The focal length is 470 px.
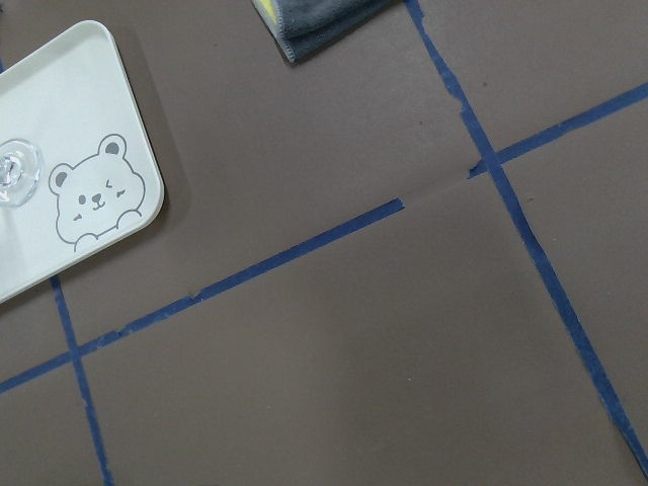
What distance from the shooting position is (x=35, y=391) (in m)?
0.435

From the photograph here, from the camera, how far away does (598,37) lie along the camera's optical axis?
0.339 meters

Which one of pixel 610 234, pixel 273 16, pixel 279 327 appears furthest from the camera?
pixel 273 16

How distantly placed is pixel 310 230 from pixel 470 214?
0.410 feet

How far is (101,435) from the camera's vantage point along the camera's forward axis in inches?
16.16

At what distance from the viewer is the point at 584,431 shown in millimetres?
312

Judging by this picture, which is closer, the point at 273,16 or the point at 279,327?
the point at 279,327

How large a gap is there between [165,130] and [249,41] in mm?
111

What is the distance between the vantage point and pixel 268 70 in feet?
1.343

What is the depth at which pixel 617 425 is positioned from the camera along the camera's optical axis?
30.7 centimetres

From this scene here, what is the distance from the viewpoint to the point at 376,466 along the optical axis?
346mm

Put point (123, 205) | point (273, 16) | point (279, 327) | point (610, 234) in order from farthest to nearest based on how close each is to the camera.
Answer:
point (123, 205) > point (273, 16) > point (279, 327) > point (610, 234)

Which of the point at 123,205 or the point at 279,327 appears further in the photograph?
the point at 123,205

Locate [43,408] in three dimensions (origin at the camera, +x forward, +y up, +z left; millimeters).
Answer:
(431, -154, 261)

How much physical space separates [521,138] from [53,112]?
438 millimetres

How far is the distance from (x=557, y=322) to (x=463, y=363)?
7.1 centimetres

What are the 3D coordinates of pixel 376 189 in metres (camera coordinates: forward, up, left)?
(0.371, 0.041, -0.040)

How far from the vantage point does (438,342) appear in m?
0.344

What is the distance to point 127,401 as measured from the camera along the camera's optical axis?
1.338ft

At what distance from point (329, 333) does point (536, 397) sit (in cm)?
15.3

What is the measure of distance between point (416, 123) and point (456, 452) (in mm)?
246

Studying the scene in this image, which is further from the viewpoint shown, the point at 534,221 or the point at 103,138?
the point at 103,138

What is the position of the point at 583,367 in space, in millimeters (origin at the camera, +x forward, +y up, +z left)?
(317, -85, -175)
